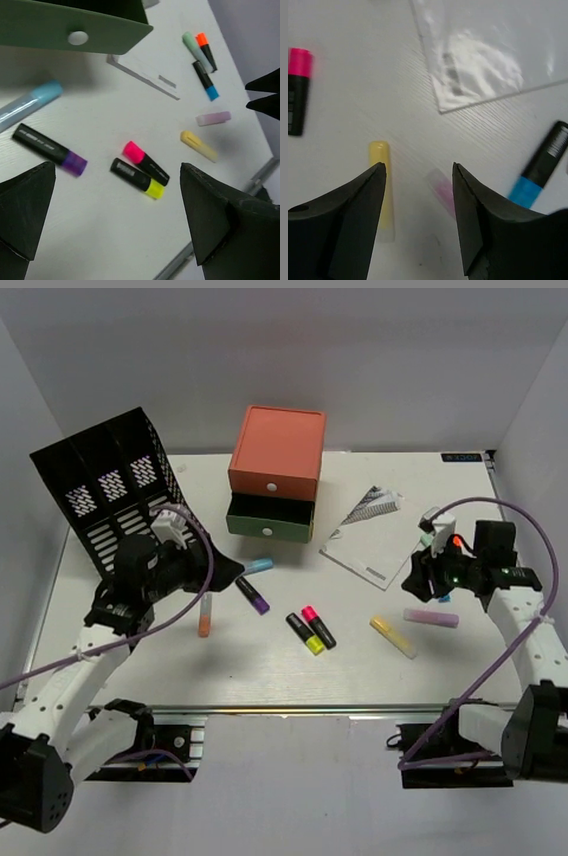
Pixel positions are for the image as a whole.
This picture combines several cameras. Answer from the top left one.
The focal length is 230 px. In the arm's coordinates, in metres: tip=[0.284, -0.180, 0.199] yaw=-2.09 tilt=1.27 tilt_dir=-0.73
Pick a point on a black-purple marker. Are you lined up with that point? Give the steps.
Black-purple marker: at (49, 150)
Spot straight below the gripper: (39, 192)
Offset right in the image ≈ 0.003 m
Offset up in the image ≈ 0.053 m
Image right, in the arm's axes = (cos(yaw), sin(yaw)) = (cos(-2.09), sin(-2.09)) = (-0.496, -0.868)
Image up, in the arm's axes = (-sin(yaw), cos(yaw)) = (0.868, -0.496)
Move = offset right × image right + offset up × image up = 0.003 × (-0.496, -0.868) + 0.053 × (0.868, -0.496) = (0.045, -0.029) m
Target = tip + move = (0.284, -0.180) + (0.045, -0.029) = (0.329, -0.209) m
Length of the move = √(0.045² + (-0.029)²) = 0.054 m
Lined up (within 0.02 m)? 0.054 ≥ 0.02, so no
